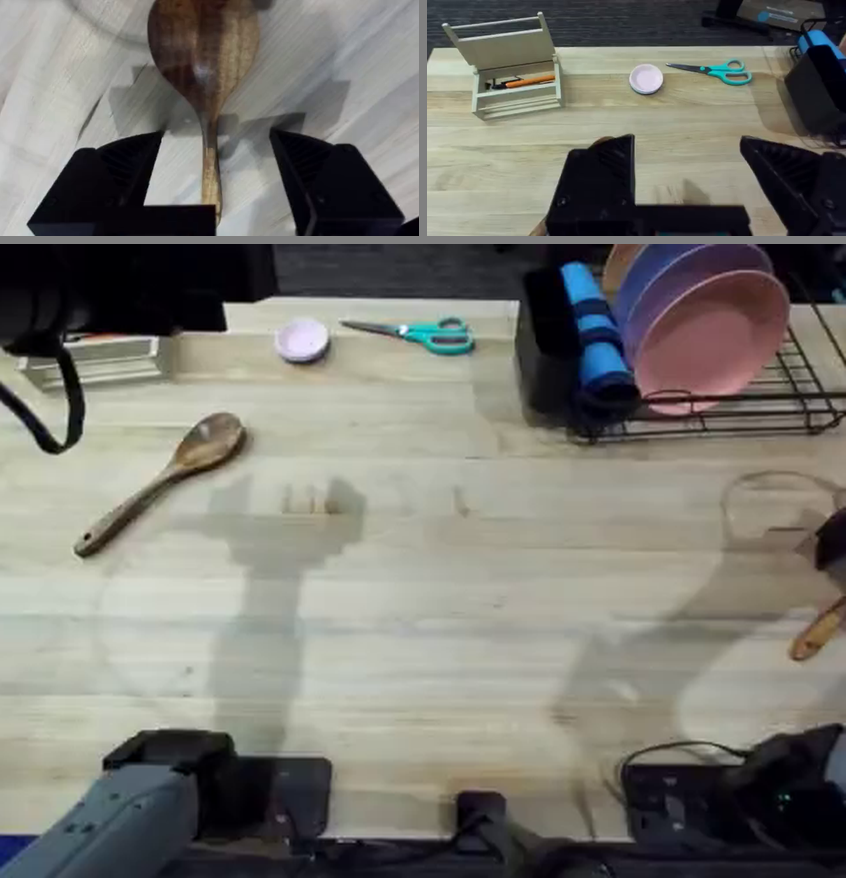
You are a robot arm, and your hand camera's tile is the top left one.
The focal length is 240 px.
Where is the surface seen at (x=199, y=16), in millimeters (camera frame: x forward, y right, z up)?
(146, -6, 62)

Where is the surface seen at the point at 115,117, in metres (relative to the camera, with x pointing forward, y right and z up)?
(0.200, -0.077, 0.000)

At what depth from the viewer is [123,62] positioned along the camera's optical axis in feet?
0.571

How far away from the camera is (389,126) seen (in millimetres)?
204

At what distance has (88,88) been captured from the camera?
18.6 cm

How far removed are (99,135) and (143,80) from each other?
0.225ft

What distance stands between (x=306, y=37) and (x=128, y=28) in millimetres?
120

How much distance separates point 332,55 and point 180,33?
0.351ft

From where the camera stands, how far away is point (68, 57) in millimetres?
173

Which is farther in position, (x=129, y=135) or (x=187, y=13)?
(x=129, y=135)

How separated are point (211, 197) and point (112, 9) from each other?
17.8cm

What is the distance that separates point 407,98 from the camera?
0.190 metres

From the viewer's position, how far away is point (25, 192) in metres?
0.249

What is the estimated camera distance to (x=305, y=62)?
0.174m

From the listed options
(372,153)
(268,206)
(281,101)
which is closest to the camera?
(281,101)

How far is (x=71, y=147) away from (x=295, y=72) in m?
0.199

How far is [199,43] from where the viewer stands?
154 millimetres

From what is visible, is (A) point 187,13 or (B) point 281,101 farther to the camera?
(B) point 281,101

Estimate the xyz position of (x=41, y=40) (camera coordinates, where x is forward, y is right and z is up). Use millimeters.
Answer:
(166, -115, 53)

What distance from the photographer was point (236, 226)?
0.924ft

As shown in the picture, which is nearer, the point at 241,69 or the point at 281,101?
the point at 241,69

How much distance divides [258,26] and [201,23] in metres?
0.040

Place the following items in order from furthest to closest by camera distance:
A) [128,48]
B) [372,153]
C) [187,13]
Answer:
[372,153], [128,48], [187,13]
